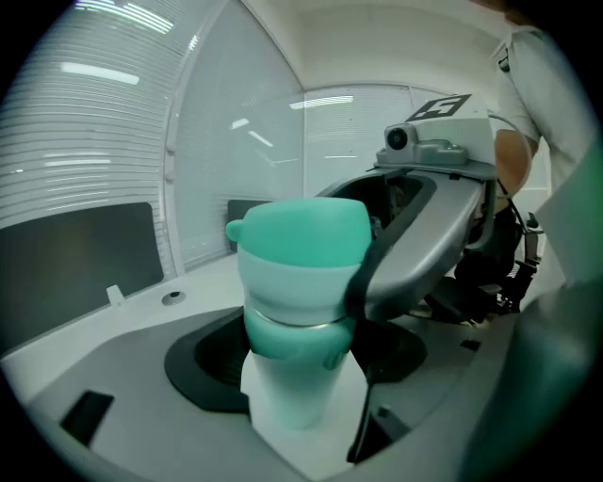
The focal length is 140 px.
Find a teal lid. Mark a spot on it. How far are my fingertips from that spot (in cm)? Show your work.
Where the fingertips would meet: pixel (311, 304), depth ~ 11.0 cm
Teal lid: pixel (315, 232), depth ~ 4.3 cm
Forward = object depth - fingertip depth = 4.3 - 11.0 = -6.7 cm
Right of the fingertips ~ -0.4 cm
Down from the fingertips ~ -5.5 cm
Straight-line distance = sqrt(forward**2 + right**2 + down**2) = sqrt((-6.7)**2 + (-0.4)**2 + (-5.5)**2) = 8.7 cm
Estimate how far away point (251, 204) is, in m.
0.69
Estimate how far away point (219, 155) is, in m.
0.51
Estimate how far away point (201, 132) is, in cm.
40.2
